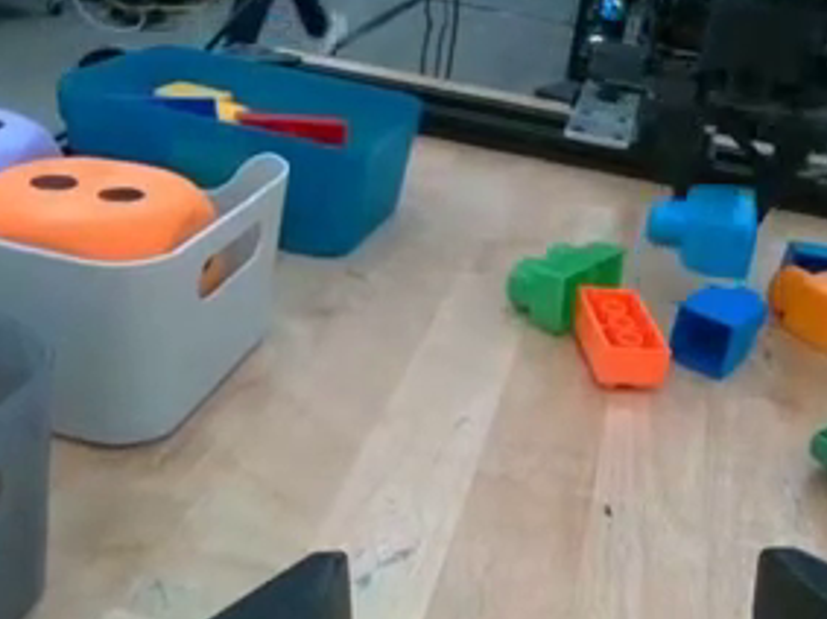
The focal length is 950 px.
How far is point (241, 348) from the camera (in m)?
0.428
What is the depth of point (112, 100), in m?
0.502
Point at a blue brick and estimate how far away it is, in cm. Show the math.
Location: (723, 313)
Edges: (680, 313), (753, 342)
Size in the image = √((753 − 680)² + (342 − 313)²) = 79 px
True size ≈ 4.0 cm
Distance = focal length × true size ÷ size in the image = 950 × 4.0 ÷ 79 = 48.1 cm
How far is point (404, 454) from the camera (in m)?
0.396
